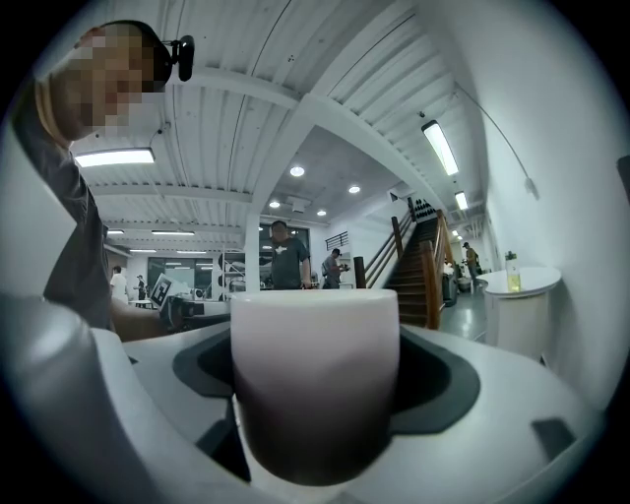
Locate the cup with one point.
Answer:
(315, 378)

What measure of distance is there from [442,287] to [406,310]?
1.045 meters

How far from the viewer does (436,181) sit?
2392mm

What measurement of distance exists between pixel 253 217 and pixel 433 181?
3833mm

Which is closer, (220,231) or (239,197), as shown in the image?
(239,197)

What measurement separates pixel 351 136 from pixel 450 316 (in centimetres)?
312.9

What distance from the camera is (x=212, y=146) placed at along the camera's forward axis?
1417 mm

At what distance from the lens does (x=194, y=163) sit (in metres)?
1.605

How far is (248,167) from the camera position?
195.4cm

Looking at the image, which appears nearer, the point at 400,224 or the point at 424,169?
the point at 424,169

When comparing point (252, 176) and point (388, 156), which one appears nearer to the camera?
point (388, 156)

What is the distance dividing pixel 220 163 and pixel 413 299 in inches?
158.60

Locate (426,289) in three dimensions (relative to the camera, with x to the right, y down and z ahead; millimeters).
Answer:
(1550, 523, 1818)

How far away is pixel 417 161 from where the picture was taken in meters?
1.938

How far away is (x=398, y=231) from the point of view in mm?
4256

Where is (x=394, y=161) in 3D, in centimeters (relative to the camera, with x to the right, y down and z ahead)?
(105.4, -126.8, 174.0)

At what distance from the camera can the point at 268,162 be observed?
1685 millimetres

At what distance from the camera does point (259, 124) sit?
1.288 metres
